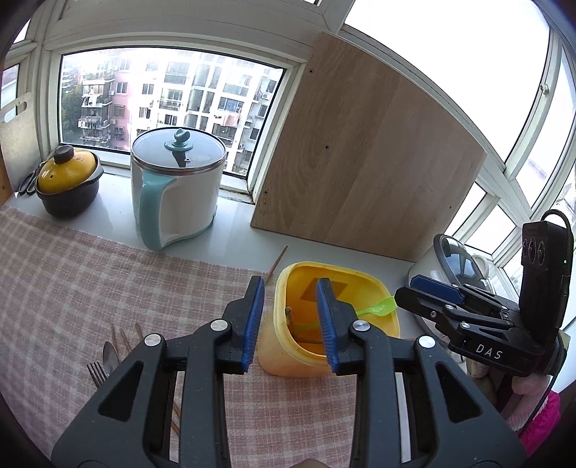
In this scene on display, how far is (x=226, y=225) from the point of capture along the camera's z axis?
443 millimetres

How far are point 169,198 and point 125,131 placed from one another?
1.120ft

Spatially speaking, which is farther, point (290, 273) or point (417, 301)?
point (290, 273)

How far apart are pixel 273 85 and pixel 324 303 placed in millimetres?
455

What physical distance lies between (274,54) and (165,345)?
444mm

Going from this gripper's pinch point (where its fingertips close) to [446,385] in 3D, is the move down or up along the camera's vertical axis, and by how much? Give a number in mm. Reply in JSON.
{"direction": "down", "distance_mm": 19}

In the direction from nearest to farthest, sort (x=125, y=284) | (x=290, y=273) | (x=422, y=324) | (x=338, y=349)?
1. (x=338, y=349)
2. (x=290, y=273)
3. (x=125, y=284)
4. (x=422, y=324)

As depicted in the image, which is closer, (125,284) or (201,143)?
(125,284)

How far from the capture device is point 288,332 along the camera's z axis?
174 millimetres

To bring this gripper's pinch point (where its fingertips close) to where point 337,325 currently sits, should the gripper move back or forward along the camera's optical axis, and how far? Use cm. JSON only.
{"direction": "back", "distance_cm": 5.0}

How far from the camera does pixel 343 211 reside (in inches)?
18.52

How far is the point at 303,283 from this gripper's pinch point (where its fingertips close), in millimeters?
140

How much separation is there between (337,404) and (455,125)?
0.610m

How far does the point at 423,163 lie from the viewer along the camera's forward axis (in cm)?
42.3

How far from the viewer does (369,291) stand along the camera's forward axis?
0.879ft

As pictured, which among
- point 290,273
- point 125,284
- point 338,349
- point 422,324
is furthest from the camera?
point 422,324

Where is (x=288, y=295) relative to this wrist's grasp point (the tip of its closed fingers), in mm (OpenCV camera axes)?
(0, 50, 139)

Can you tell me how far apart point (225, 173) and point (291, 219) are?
0.693ft

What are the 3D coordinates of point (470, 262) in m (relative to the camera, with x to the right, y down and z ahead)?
(0.443, 0.085, 0.403)

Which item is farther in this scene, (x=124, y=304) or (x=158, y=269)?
(x=158, y=269)

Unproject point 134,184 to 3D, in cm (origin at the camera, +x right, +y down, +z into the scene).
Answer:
(-24.3, -6.8, 28.4)

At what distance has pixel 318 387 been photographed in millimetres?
259

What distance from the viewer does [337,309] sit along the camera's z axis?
0.090m

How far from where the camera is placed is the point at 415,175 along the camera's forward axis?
440 millimetres

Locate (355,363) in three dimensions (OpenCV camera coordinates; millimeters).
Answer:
(23, 48, 65)

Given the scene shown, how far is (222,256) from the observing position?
381 millimetres

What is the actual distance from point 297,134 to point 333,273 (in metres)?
0.248
